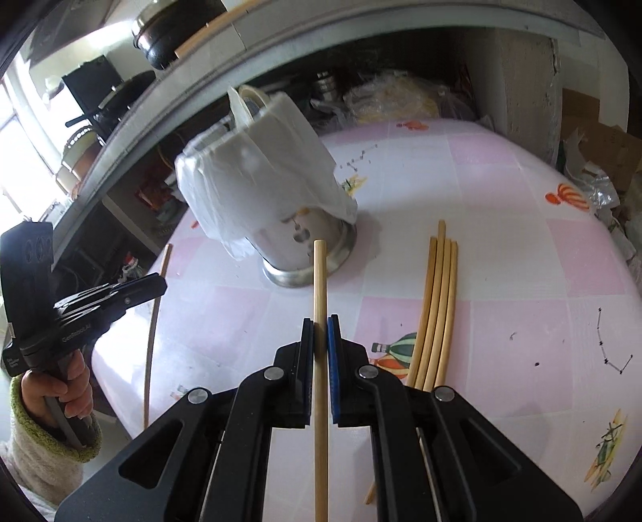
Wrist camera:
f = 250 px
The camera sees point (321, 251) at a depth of 13.9 cm.
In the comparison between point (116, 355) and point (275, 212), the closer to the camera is point (275, 212).
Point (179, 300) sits 33.1 cm from the camera.
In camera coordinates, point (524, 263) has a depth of 16.9 cm.
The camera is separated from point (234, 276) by 31.3 cm.
